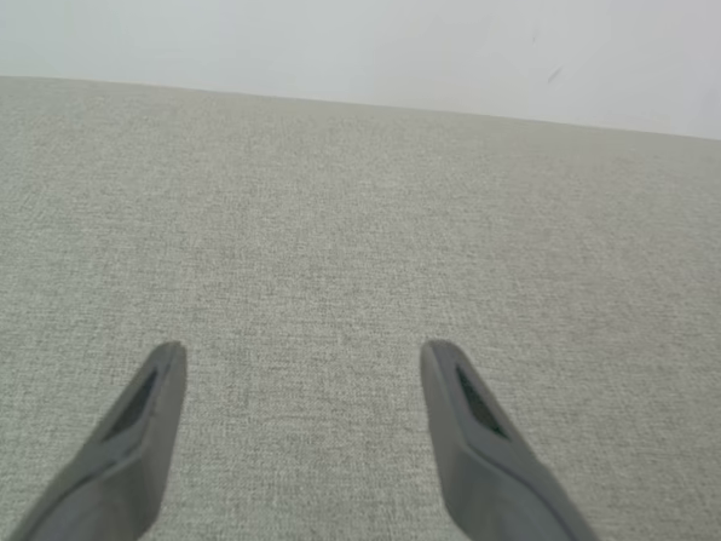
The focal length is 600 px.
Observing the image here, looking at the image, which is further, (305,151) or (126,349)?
(305,151)

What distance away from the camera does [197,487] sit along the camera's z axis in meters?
0.158

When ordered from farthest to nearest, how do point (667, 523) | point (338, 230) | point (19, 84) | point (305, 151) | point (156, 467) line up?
point (19, 84), point (305, 151), point (338, 230), point (667, 523), point (156, 467)

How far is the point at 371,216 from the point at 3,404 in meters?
0.169

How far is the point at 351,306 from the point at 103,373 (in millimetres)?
91

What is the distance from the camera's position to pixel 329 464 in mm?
170

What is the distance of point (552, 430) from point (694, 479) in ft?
0.149

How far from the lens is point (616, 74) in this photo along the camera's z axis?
61.6cm

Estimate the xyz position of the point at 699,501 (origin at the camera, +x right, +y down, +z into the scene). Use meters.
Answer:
(0.103, 0.070, 0.185)

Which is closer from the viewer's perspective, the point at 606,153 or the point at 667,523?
the point at 667,523

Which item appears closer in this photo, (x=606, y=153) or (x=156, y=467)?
(x=156, y=467)

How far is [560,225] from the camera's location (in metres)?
0.295

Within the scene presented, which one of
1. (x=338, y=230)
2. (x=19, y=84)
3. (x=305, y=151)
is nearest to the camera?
(x=338, y=230)

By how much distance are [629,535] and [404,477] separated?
0.066 meters

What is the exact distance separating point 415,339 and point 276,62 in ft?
1.408

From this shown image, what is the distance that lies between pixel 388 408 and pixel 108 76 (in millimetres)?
499

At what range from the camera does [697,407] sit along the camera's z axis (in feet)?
0.699

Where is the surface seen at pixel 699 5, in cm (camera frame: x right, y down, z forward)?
(31.4, -24.7, 58.6)

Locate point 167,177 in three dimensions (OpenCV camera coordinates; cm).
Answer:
(-9.4, -4.5, 27.8)

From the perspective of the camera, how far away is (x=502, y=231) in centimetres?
28.0

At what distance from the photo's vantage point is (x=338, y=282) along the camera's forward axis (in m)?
0.231

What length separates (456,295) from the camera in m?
0.236

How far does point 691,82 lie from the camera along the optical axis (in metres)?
0.631
